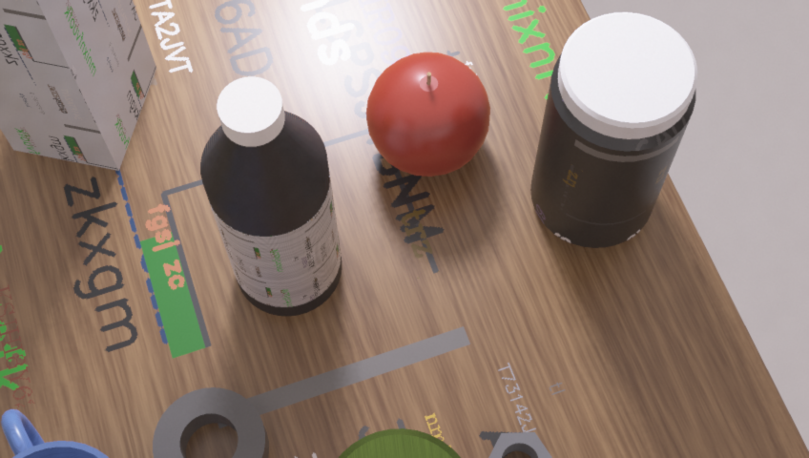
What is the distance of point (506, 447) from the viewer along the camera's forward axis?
0.646 meters

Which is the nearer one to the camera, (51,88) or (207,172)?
(207,172)

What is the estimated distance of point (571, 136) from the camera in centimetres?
61.3

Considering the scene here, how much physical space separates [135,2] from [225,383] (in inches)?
11.01

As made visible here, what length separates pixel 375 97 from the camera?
27.49 inches

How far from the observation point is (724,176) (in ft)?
5.897

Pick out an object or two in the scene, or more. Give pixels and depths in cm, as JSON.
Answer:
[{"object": "bottle", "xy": [272, 200], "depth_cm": 57.4}]

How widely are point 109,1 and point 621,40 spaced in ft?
0.949

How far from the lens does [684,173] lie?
1801 mm

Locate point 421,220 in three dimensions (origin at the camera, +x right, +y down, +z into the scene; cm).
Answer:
(1.0, -0.5, 72.5)

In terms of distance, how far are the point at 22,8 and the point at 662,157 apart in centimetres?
33.7

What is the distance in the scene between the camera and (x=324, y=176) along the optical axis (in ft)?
1.938

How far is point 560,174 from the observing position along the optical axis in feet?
2.140

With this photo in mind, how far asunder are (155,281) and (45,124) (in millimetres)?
115

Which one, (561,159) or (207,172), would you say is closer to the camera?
(207,172)

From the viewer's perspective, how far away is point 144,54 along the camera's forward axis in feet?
2.446

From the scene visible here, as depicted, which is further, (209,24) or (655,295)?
(209,24)

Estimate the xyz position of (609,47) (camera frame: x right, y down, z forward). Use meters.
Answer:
(0.105, -0.093, 0.605)
